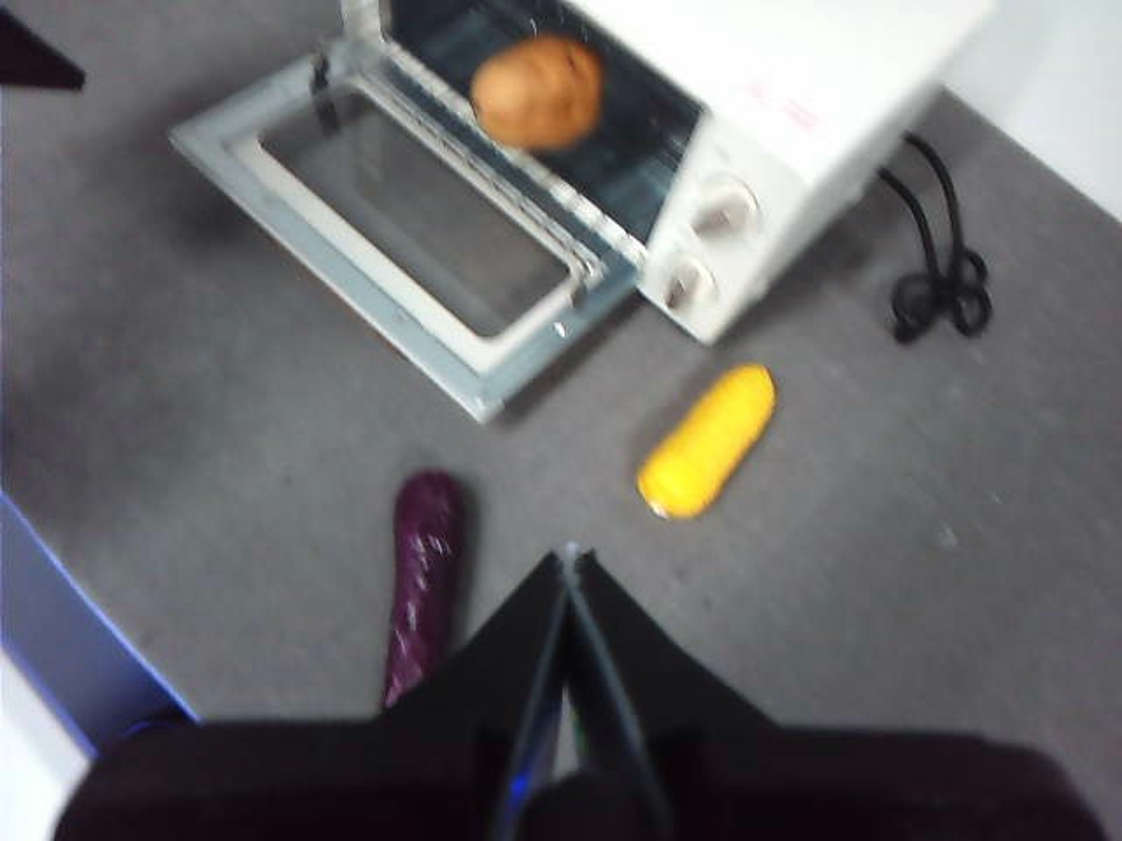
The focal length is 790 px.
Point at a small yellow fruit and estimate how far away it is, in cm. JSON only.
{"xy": [695, 459], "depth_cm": 50.1}
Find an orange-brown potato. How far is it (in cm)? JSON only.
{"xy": [535, 91], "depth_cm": 46.9}
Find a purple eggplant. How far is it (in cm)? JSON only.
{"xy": [430, 503], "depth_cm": 46.4}
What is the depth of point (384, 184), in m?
0.595
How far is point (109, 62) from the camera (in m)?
0.603
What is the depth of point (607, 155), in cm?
52.7
